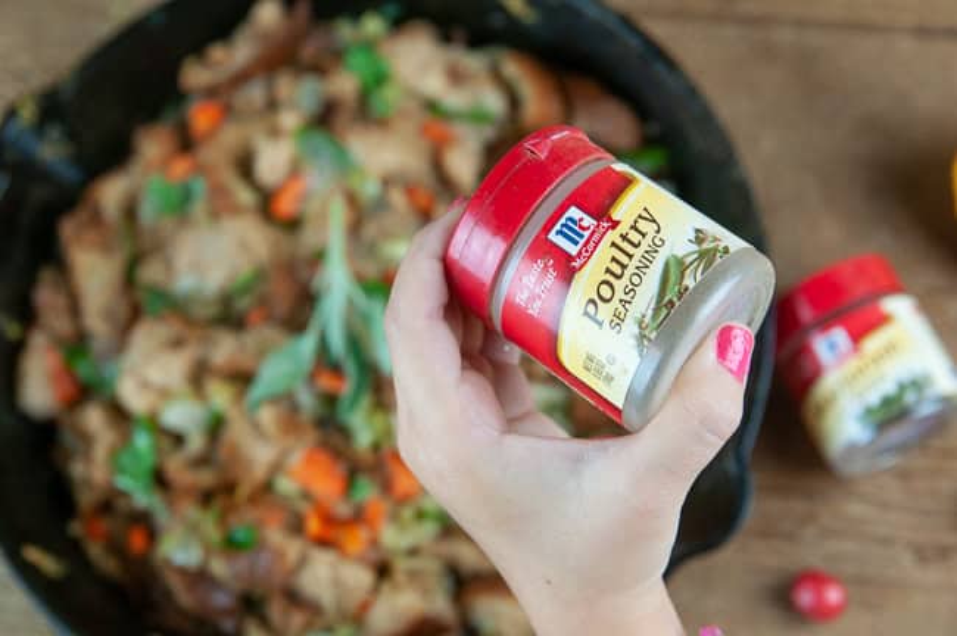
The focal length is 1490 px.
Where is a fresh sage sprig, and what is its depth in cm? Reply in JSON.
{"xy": [332, 330], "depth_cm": 45.7}
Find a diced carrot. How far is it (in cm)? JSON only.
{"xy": [320, 474], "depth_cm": 46.4}
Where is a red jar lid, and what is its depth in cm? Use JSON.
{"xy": [510, 208], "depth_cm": 31.9}
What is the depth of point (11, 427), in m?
0.480
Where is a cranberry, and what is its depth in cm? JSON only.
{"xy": [819, 595], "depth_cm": 46.8}
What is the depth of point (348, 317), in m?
0.465
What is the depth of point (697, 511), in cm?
43.4
